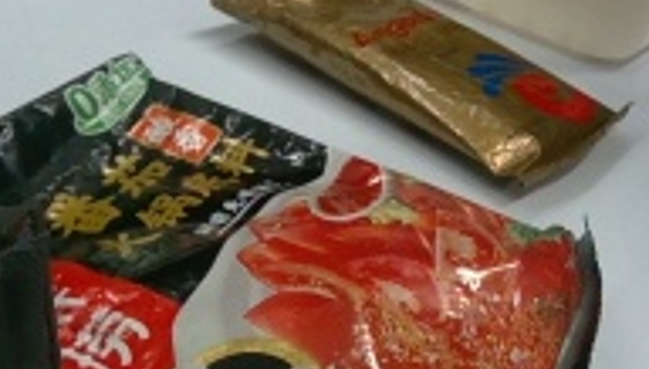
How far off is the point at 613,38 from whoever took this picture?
about 39.8 centimeters

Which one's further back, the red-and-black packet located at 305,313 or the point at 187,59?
the point at 187,59

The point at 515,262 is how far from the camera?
about 20.2 centimeters

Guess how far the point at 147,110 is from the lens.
about 27.9 centimeters

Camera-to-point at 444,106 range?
about 31.0 centimeters

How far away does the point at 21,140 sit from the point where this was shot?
about 24.8 centimeters

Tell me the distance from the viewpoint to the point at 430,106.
about 31.1 centimeters

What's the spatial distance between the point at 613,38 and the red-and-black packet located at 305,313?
about 29.4 centimeters

